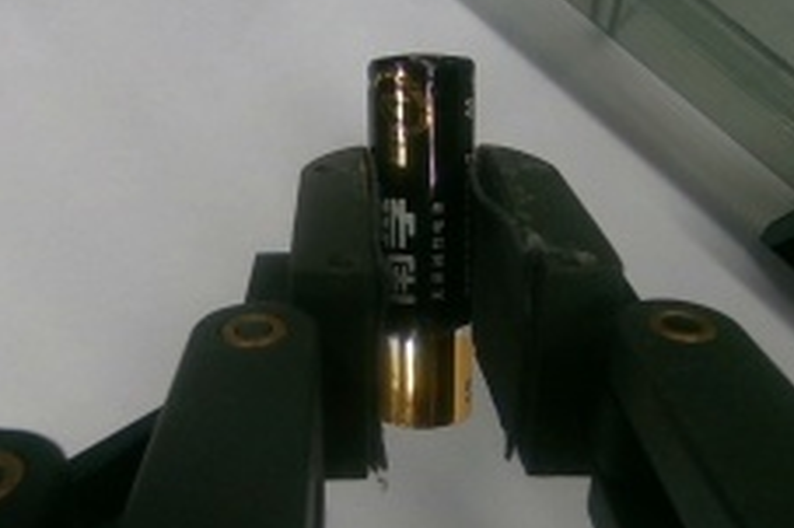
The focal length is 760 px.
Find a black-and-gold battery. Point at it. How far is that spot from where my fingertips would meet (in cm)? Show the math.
Where the fingertips would meet: pixel (426, 274), depth ≈ 11.2 cm
Black-and-gold battery: pixel (421, 85), depth ≈ 8.5 cm
Ahead = object depth - fingertip depth = 8.5 - 11.2 = -2.7 cm
Right of the fingertips ≈ -0.3 cm
Down from the fingertips ≈ -2.3 cm
Straight-line distance = sqrt(ahead^2 + right^2 + down^2) = sqrt((-2.7)^2 + (-0.3)^2 + (-2.3)^2) = 3.6 cm
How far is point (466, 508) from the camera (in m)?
0.140
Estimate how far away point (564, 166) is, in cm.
14.3
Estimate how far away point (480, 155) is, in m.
0.095
